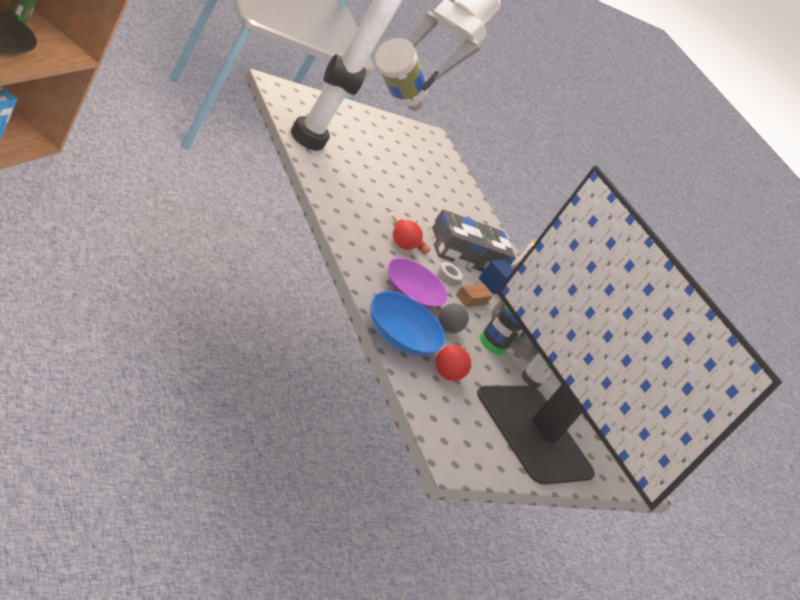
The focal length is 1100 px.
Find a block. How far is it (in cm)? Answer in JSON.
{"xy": [495, 275], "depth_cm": 227.7}
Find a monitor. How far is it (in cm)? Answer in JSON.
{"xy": [621, 351], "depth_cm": 184.1}
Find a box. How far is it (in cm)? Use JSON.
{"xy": [469, 241], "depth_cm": 227.1}
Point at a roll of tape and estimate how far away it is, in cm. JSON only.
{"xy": [449, 274], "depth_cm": 221.1}
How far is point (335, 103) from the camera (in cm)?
229.0
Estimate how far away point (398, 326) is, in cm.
199.9
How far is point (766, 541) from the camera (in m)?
3.377
